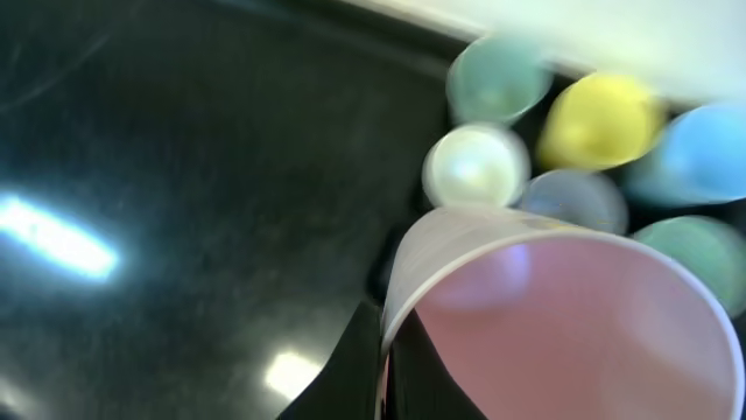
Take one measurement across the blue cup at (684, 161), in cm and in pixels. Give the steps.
True span ≈ 7.2 cm
Opposite edges: (684, 114), (684, 205)
Apparent span = 205 - 114 = 91 px
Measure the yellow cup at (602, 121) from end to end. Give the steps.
True span ≈ 8.9 cm
Opposite edges: (548, 119), (661, 125)
Apparent span = sqrt((661 - 548)^2 + (125 - 119)^2) = 113 px
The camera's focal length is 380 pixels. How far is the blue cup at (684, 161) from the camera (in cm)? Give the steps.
Distance from the camera = focal length * true span / apparent span = 380 * 7.2 / 91 = 30.1 cm
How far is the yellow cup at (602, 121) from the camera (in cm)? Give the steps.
Distance from the camera = focal length * true span / apparent span = 380 * 8.9 / 113 = 29.9 cm
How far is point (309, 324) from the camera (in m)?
0.365
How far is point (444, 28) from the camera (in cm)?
38.7
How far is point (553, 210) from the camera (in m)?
0.294
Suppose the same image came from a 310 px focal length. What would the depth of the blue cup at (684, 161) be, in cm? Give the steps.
Distance from the camera = focal length * true span / apparent span = 310 * 7.2 / 91 = 24.5 cm
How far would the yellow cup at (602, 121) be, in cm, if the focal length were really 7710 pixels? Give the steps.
Distance from the camera = focal length * true span / apparent span = 7710 * 8.9 / 113 = 607.2 cm
